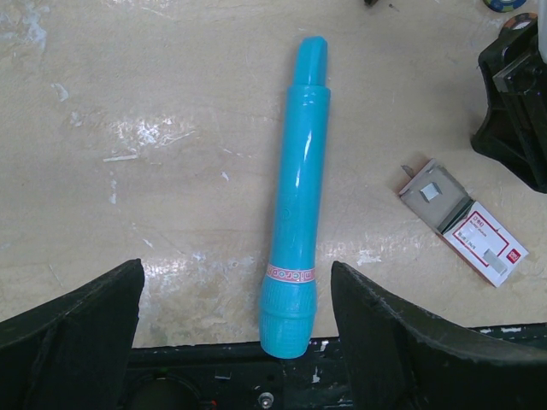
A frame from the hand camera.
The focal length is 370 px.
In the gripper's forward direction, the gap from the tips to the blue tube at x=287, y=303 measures 4.4cm.
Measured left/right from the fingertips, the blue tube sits 3.0cm to the right.
